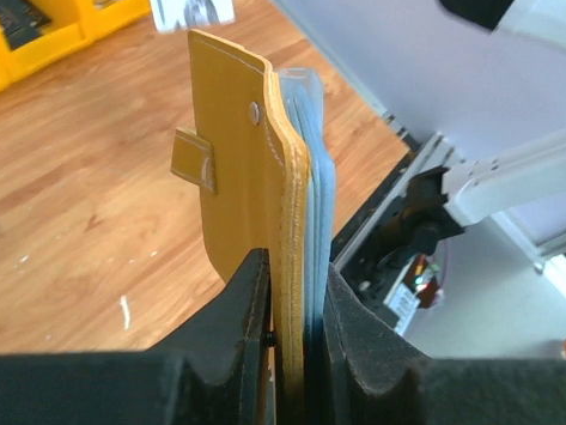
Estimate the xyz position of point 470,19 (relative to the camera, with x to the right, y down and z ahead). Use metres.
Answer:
(0.153, -0.157, 0.411)

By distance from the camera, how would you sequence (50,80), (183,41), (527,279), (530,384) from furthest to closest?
(527,279) → (183,41) → (50,80) → (530,384)

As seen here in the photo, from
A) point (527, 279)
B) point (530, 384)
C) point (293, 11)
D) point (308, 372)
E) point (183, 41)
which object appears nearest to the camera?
point (530, 384)

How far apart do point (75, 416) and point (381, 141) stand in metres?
0.85

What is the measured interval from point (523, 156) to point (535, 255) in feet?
1.44

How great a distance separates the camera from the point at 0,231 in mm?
495

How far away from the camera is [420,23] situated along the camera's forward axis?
84.5 cm

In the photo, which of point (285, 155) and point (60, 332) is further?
point (60, 332)

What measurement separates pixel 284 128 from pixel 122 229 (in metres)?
0.48

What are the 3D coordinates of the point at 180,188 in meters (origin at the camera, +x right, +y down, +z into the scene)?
(-0.121, -0.029, 0.615)

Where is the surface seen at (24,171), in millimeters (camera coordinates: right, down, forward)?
(-263, -42, 532)

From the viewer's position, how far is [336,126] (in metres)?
0.81

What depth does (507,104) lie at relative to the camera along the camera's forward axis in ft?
2.77

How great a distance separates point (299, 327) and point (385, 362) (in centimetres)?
3.0

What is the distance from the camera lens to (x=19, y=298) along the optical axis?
47.8 cm

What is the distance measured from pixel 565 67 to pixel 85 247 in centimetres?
71.6

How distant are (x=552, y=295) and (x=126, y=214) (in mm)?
749

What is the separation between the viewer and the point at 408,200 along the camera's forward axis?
655 millimetres

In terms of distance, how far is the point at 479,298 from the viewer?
80.1 cm

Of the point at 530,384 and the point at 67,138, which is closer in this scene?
the point at 530,384

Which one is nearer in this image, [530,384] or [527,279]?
[530,384]

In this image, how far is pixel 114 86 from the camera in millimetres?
634

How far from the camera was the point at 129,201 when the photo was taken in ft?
1.89
